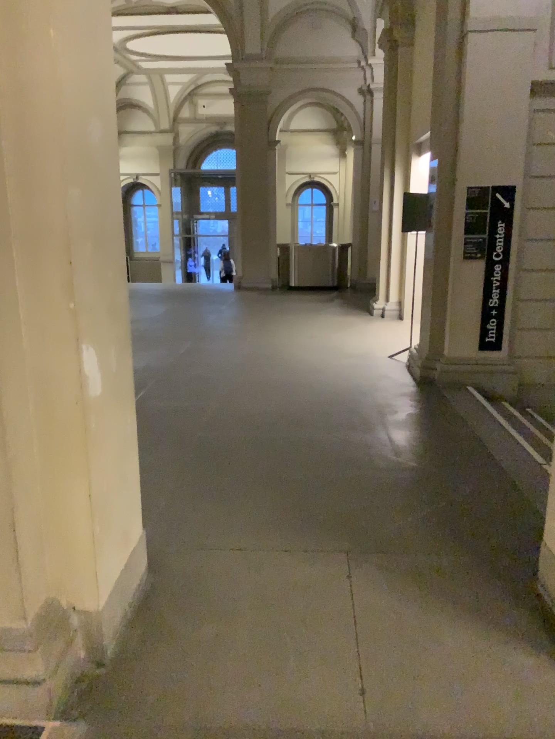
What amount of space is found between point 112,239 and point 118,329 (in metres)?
0.34

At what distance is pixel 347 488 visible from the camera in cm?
365

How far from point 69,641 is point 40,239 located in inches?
52.1

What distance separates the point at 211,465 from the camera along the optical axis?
4.00 metres

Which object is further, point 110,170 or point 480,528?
point 480,528

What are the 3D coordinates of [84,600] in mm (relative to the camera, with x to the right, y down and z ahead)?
(-678, 843, 2174)

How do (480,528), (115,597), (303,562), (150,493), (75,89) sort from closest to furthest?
(75,89) < (115,597) < (303,562) < (480,528) < (150,493)

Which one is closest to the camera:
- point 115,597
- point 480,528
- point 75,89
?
point 75,89

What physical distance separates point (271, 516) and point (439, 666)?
1296 millimetres

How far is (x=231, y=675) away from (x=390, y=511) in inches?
57.4

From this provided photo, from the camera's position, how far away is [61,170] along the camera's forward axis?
5.99 feet

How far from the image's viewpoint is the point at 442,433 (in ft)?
14.9

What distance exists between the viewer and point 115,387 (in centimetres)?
234

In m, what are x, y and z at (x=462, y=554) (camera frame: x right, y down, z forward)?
(0.88, 0.91, 2.92)

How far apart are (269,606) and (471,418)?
2887 mm

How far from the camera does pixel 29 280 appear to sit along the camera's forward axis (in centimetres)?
190

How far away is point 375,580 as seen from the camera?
273 centimetres

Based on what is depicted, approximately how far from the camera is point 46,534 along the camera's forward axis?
81.7 inches

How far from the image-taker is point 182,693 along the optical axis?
81.7 inches

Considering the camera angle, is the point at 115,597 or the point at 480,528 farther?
the point at 480,528

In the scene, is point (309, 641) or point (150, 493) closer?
point (309, 641)

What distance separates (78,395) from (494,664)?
1.74 meters

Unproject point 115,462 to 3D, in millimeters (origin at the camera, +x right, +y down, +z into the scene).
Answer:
(-602, 377, 2311)
